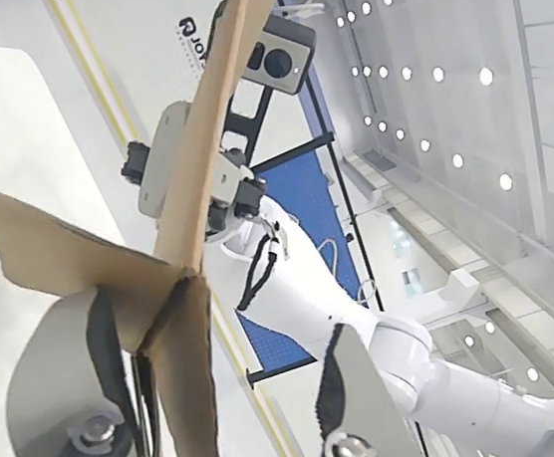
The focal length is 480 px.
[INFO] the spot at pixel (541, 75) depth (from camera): 15.9 feet.
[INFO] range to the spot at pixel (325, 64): 21.2 feet.
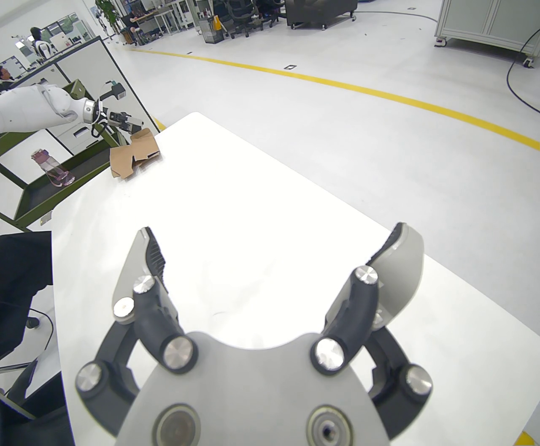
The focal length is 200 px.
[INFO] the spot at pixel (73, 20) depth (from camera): 11.5 feet.
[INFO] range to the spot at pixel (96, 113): 2.0 feet.
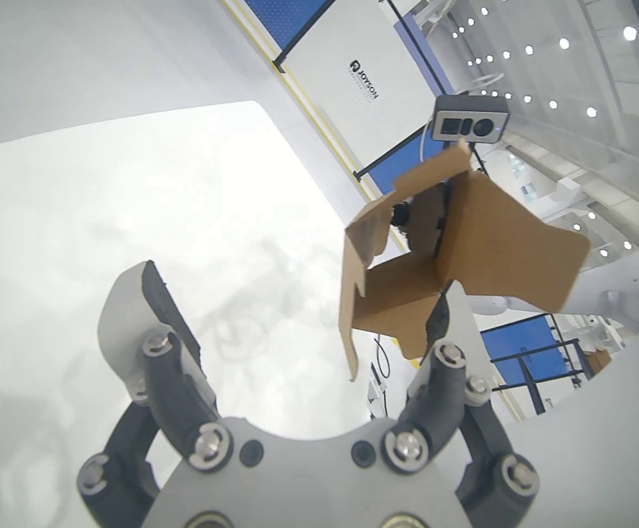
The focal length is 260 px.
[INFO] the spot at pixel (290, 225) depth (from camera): 1.7 feet.
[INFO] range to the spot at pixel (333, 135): 9.5 feet.
